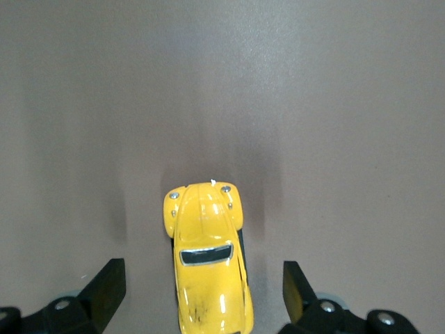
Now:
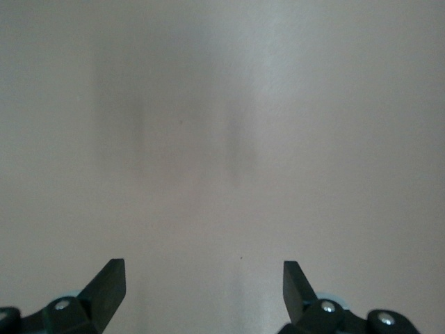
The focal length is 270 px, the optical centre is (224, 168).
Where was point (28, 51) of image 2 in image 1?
out of view
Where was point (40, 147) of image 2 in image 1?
out of view
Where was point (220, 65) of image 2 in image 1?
[312, 222]
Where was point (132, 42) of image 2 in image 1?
[170, 186]
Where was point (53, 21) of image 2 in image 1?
[33, 150]
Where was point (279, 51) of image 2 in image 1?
[400, 197]
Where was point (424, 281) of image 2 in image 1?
out of view
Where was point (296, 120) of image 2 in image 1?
[423, 301]
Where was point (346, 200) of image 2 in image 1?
out of view
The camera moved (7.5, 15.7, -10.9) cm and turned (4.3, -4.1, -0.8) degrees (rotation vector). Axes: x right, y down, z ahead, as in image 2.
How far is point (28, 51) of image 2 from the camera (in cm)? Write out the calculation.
Same point in image 1: out of view, so can't triangulate
Depth ≈ 28.5 cm
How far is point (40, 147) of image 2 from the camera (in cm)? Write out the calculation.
Same point in image 1: out of view, so can't triangulate
Depth ≈ 28.0 cm
